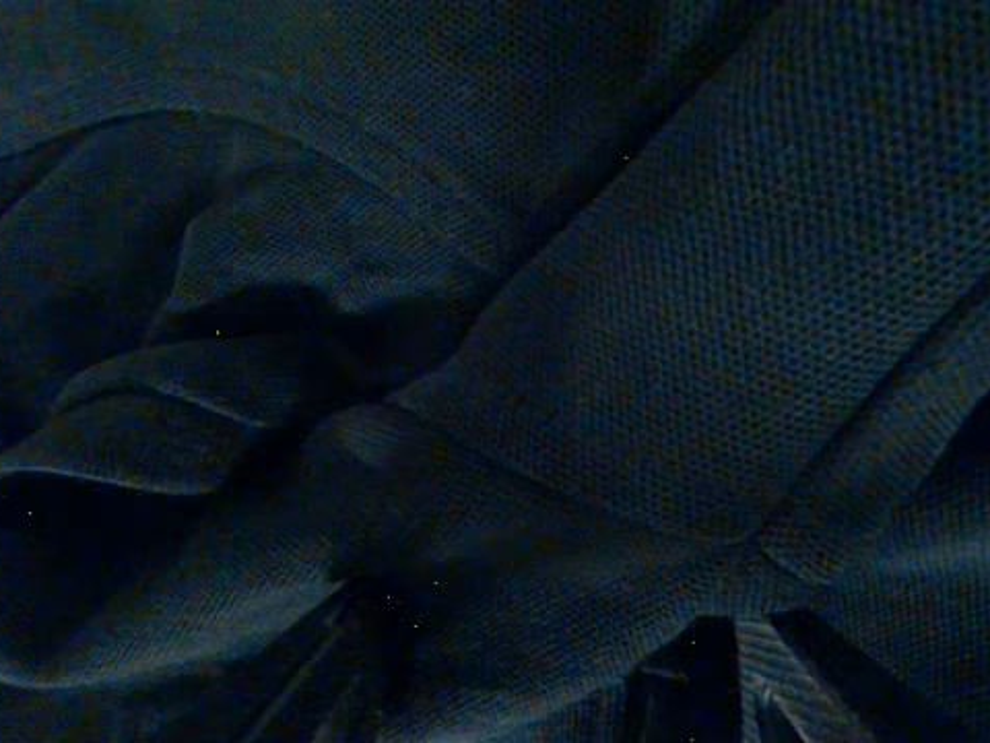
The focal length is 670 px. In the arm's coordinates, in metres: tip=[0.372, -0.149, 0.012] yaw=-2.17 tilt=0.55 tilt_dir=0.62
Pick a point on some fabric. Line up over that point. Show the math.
Fabric: pixel (601, 318)
Spot straight below the gripper: (559, 610)
Offset right in the image ≈ 0.011 m
Offset up in the image ≈ 0.045 m
Image right, in the arm's axes = (cos(yaw), sin(yaw)) = (cos(-2.17), sin(-2.17)) = (-0.564, -0.826)
Image up, in the arm's axes = (-sin(yaw), cos(yaw)) = (0.826, -0.564)
Move = offset right × image right + offset up × image up = 0.011 × (-0.564, -0.826) + 0.045 × (0.826, -0.564) = (0.031, -0.034) m
Goal = tip + move = (0.372, -0.149) + (0.031, -0.034) = (0.403, -0.183) m
Length of the move = √(0.031² + (-0.034)²) = 0.046 m
Lined up before the move (within 0.02 m)? 0.046 ≥ 0.02, so no
